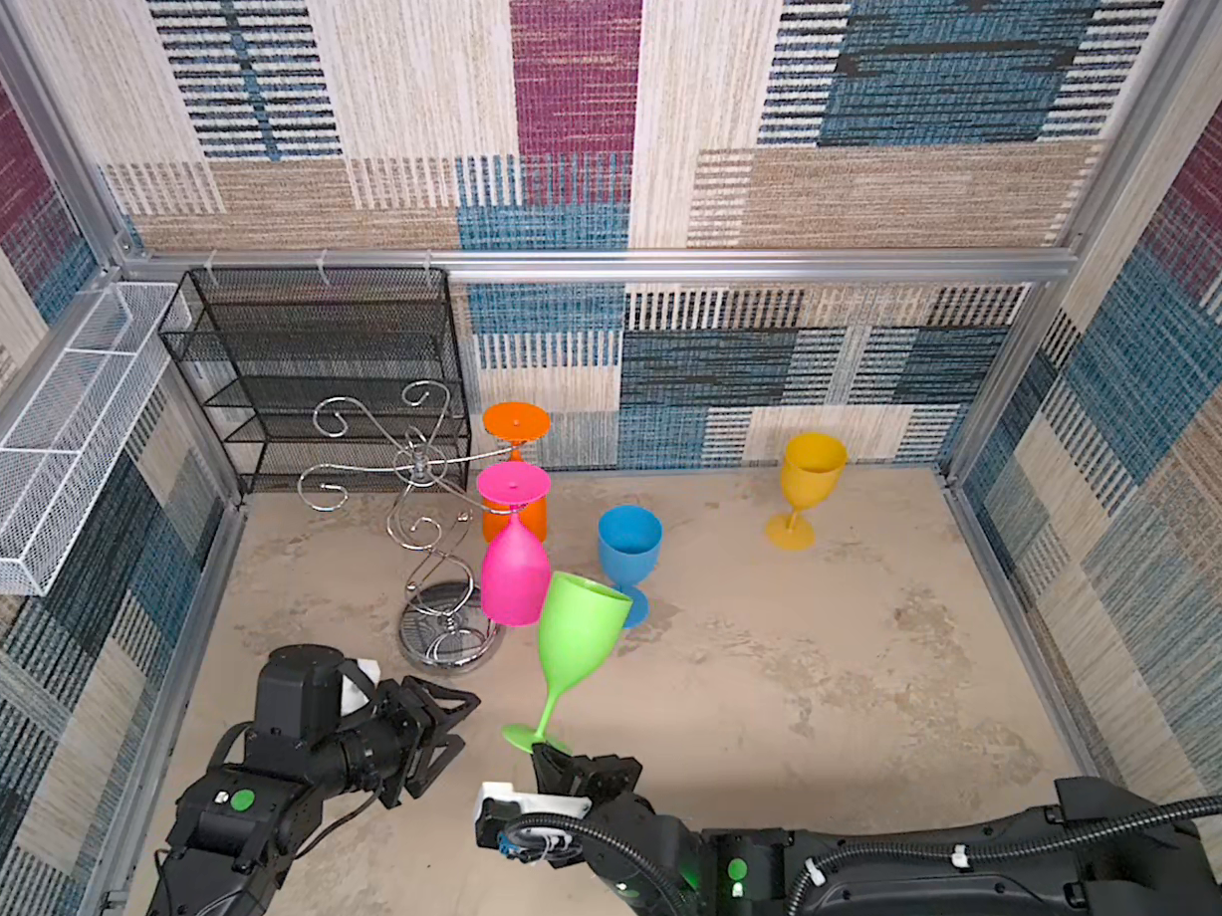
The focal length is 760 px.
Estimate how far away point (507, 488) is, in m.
0.774
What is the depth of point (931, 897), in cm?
47.6
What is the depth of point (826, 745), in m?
0.946
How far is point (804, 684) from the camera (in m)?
1.000
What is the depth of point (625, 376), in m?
1.151
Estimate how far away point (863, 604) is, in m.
1.096
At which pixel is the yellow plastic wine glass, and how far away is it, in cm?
(811, 470), 102.4 cm
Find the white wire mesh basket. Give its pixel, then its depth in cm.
(12, 535), 70.9 cm
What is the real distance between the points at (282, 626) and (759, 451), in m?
0.796
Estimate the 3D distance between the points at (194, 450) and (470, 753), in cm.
65.3
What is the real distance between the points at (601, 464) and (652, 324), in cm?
27.5
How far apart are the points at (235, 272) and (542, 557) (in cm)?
53.5
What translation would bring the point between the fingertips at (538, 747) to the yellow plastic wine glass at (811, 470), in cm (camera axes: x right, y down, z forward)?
35.8, -29.7, 29.7
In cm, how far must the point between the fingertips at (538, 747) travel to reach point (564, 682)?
6.6
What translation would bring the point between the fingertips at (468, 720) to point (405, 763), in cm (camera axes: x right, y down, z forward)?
-4.2, 1.6, -9.4
